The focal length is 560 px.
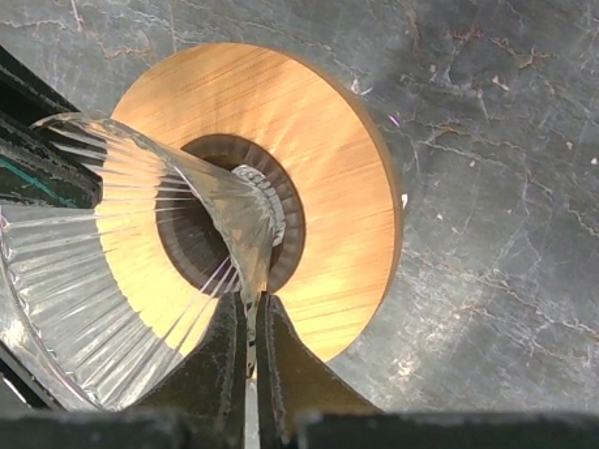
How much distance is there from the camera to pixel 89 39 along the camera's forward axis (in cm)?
37.9

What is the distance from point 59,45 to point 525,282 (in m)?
0.341

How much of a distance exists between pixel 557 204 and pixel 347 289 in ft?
0.521

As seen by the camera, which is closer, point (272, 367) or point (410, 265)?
point (272, 367)

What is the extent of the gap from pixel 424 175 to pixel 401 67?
0.193 feet

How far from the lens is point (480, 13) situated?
0.930 ft

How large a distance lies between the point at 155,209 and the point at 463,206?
0.574 ft

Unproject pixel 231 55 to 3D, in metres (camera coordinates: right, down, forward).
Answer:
(-0.022, -0.054, 0.181)

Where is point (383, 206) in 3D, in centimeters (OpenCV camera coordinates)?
(2.5, -0.5, 17.4)

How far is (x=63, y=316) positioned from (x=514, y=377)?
9.47 inches

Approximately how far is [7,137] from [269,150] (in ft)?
0.261

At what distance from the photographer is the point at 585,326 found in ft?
0.974

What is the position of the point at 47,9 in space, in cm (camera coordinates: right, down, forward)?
(-17.8, -15.2, 38.8)

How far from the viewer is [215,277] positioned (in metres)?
0.206

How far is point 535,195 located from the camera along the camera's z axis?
0.292m

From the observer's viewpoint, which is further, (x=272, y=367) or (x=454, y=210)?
(x=454, y=210)

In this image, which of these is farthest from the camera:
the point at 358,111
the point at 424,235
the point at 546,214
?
the point at 424,235

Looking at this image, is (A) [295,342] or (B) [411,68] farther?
(B) [411,68]

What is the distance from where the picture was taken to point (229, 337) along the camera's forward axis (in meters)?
0.108

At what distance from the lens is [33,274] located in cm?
20.6

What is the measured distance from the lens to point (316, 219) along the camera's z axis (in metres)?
0.182

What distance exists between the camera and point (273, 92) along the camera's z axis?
0.179m

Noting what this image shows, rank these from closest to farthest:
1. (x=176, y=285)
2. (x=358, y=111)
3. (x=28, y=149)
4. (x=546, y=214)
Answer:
1. (x=28, y=149)
2. (x=358, y=111)
3. (x=176, y=285)
4. (x=546, y=214)
